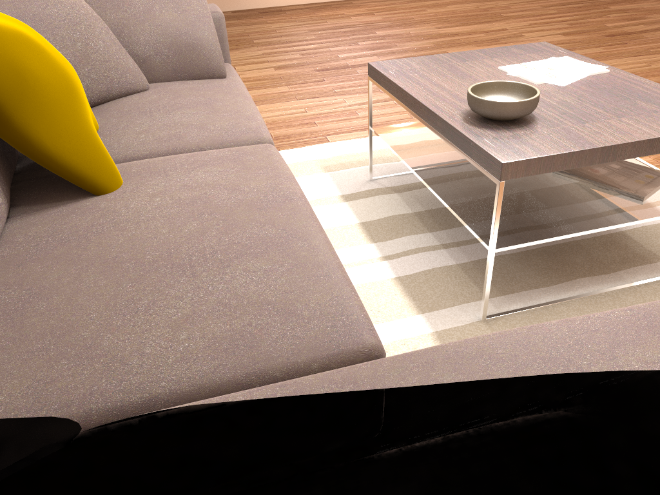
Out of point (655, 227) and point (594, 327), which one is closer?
point (594, 327)

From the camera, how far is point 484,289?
1.77 metres

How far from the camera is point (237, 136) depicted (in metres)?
1.79

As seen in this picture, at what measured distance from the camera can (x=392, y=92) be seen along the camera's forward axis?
222 cm

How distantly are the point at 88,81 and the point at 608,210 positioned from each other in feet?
5.86

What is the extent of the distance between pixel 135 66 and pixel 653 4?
19.5 ft

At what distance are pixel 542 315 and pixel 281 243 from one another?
1.03 m

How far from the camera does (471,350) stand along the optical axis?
0.93m

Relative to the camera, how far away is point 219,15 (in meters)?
2.52

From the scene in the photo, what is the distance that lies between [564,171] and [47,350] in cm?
180

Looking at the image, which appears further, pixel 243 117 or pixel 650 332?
pixel 243 117

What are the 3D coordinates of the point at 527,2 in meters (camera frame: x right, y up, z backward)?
(2.19, 2.72, -6.35)

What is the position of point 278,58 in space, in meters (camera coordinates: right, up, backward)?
(-0.42, 1.56, -4.74)

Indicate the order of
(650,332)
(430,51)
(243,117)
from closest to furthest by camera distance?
(650,332) < (243,117) < (430,51)

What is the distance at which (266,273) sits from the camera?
1.13 m

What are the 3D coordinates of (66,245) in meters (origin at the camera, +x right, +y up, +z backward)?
(-0.57, 0.00, -1.23)

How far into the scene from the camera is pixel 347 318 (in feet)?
3.36

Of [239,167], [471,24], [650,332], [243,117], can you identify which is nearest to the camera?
[650,332]

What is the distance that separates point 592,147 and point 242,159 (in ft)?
3.21

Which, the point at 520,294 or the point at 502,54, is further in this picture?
the point at 502,54

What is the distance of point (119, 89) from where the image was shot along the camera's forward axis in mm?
2048

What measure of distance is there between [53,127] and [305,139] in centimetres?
195

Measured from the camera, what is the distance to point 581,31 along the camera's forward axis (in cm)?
510
